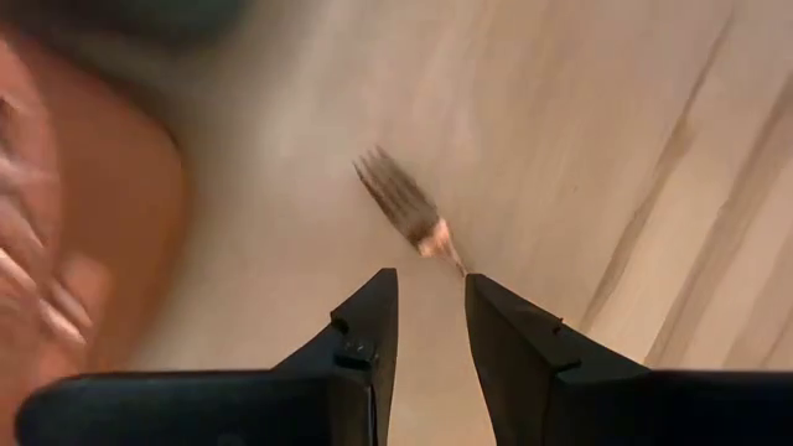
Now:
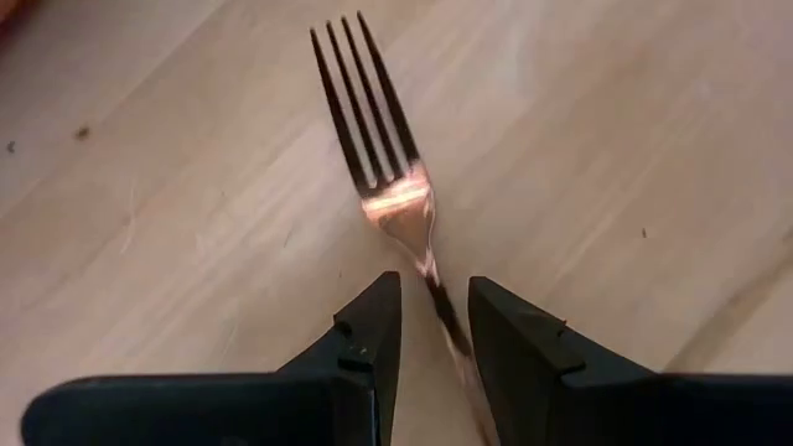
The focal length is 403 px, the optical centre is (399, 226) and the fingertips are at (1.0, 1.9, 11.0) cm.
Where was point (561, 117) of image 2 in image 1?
[503, 151]
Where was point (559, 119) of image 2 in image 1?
[502, 153]
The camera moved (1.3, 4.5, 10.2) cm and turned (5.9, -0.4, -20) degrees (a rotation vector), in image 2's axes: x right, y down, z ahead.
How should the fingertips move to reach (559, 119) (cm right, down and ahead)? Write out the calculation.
Match in image 1: (502, 153)
Lens distortion: small
Corrected for the turn = (502, 153) rotated by (-5.9, 0.4, 20) degrees = (516, 234)
Shift in y = 234 - 119 = 115 px
Pixels from centre = 234 - 226 = 8 px
Depth = (focal length * move down - pixels from centre * move ahead) / shift = (403 * 4.5 - 8 * 10.2) / 115 = (1813.5 - 81.6) / 115 = 1731.9 / 115 = 15.1 cm
Right of the camera = (x - centre x) * depth / focal length = (559 - 399) * 15.1 / 403 = 6.0 cm
Down from the camera = (y - centre y) * depth / focal length = (119 - 226) * 15.1 / 403 = -4.0 cm
From the fingertips = (right, down, depth) - fingertips = (6.0, -4.0, 15.1) - (1.0, 1.9, 11.0) = (5.0, -5.9, 4.1) cm
Would closing now pinch that exact spot? no
